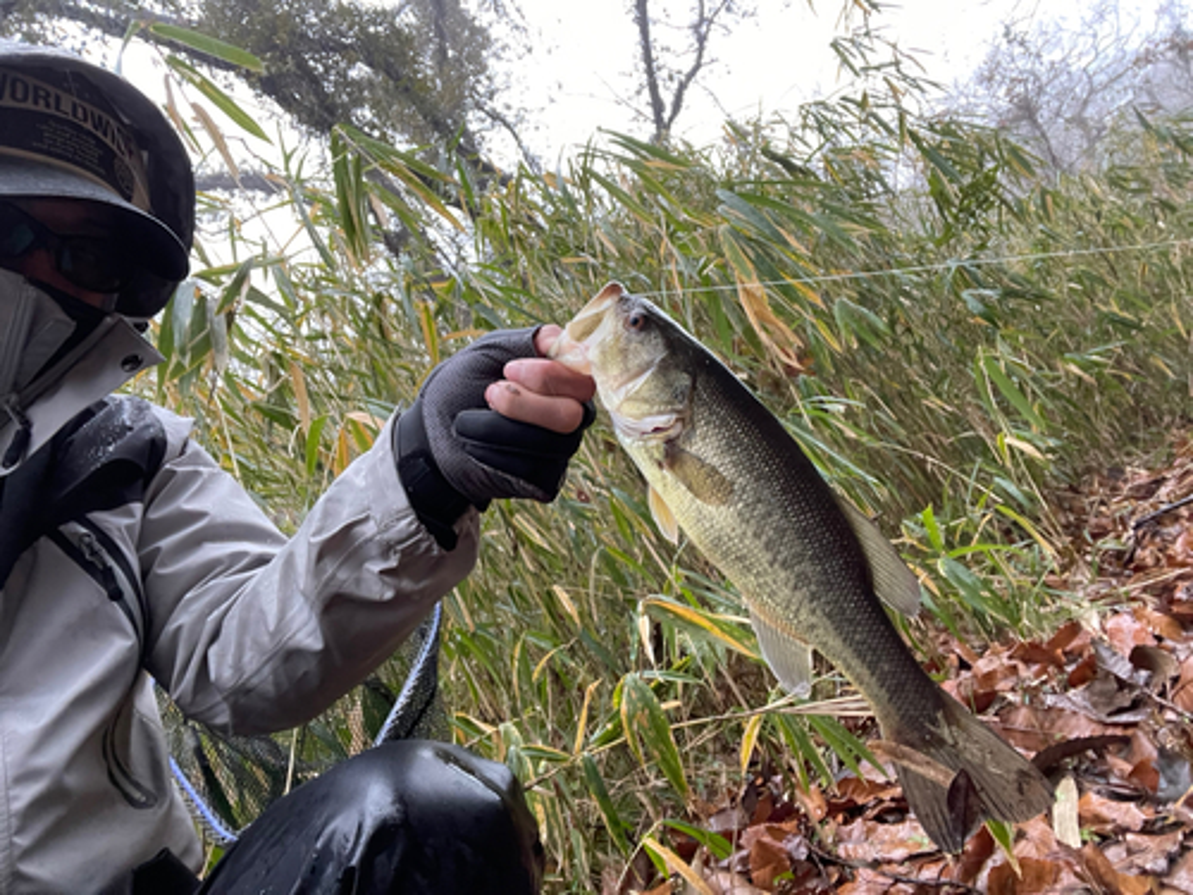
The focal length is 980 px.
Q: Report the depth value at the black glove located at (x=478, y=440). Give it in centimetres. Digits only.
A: 61.4
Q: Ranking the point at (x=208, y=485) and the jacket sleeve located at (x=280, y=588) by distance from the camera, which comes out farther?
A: point at (x=208, y=485)
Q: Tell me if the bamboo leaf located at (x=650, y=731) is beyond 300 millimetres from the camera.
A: yes
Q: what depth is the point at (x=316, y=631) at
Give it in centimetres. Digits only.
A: 68.4
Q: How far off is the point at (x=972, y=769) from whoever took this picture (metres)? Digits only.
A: 0.583
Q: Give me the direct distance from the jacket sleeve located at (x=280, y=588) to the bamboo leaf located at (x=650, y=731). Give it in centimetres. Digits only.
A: 33.9
